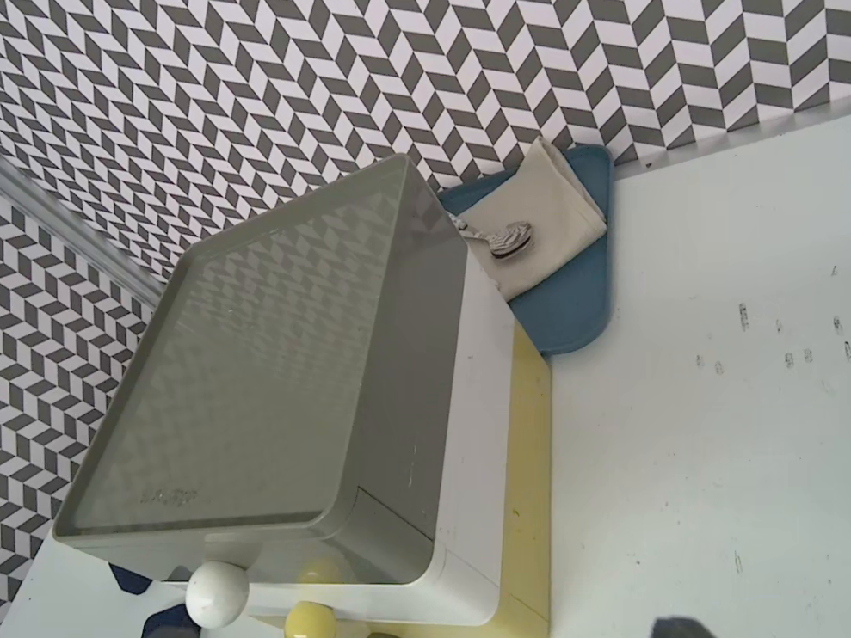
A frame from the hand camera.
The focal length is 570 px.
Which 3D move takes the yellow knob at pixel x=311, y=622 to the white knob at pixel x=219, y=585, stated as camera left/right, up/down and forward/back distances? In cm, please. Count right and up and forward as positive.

[-3.6, 3.8, -4.6]

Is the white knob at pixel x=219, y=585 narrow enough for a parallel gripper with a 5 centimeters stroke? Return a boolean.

true

